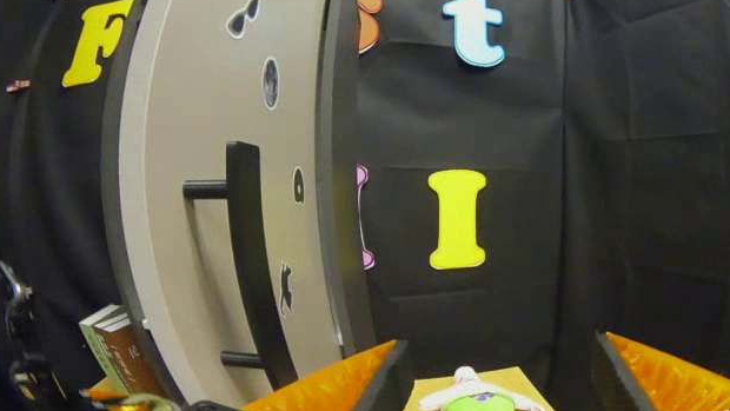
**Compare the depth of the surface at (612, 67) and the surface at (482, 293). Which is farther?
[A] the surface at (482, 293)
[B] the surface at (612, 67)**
[A] the surface at (482, 293)

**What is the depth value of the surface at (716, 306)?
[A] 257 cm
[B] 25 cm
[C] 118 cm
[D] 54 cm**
[D] 54 cm

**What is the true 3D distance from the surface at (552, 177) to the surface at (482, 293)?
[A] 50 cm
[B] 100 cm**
[A] 50 cm

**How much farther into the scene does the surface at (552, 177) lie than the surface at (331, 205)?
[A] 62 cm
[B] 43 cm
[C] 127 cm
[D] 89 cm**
[A] 62 cm

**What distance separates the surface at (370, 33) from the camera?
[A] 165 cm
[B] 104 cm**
[B] 104 cm

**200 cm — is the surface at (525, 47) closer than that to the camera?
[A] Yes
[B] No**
[A] Yes

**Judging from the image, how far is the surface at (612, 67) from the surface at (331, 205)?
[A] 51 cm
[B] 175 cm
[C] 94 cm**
[C] 94 cm

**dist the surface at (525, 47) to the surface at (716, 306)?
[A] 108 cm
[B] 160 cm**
[A] 108 cm

